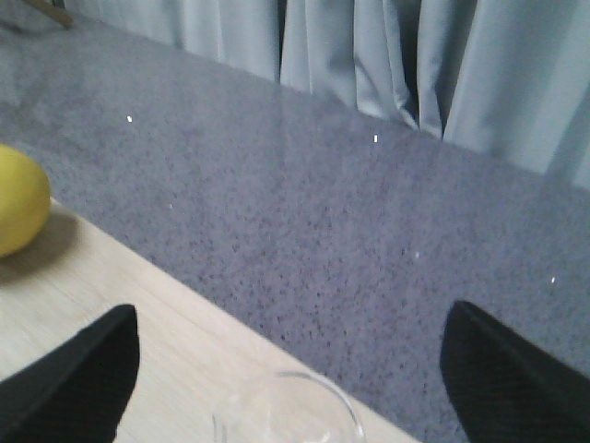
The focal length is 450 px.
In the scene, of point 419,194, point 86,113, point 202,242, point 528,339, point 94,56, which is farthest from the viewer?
point 94,56

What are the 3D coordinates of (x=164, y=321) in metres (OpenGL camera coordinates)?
(-0.075, -0.062, -0.254)

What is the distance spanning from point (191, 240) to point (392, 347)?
0.538ft

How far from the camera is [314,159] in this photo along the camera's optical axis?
1.478 feet

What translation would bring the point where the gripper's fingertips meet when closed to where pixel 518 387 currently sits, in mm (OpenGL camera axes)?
(40, -1, 33)

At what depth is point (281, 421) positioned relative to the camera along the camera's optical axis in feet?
0.693

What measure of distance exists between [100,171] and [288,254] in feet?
0.661

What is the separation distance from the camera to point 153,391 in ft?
0.724

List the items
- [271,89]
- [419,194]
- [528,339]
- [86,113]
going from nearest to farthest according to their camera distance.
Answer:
[528,339], [419,194], [86,113], [271,89]

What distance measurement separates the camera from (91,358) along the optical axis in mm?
89

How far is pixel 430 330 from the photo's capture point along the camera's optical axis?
11.09 inches

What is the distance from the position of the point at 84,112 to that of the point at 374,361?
426 mm

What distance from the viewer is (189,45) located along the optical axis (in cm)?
69.1

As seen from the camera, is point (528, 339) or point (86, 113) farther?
point (86, 113)

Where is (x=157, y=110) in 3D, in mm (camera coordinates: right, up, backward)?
(-163, 117, -524)

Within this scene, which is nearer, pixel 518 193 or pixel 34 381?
pixel 34 381

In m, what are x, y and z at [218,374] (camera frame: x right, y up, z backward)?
(-0.040, -0.082, -0.229)

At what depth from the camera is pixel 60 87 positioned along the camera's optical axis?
0.561m

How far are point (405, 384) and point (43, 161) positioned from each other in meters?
0.368

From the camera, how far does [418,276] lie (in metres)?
0.321

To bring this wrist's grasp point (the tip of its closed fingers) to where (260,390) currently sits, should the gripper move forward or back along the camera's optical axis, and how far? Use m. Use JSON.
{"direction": "forward", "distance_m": 0.105}

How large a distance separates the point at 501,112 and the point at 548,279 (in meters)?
0.199

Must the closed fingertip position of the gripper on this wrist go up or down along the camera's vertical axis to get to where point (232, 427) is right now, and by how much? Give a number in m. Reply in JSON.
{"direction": "down", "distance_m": 0.067}

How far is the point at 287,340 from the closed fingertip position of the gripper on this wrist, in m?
0.159

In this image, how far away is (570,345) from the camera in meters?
0.279

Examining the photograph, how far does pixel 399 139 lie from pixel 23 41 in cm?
59.6
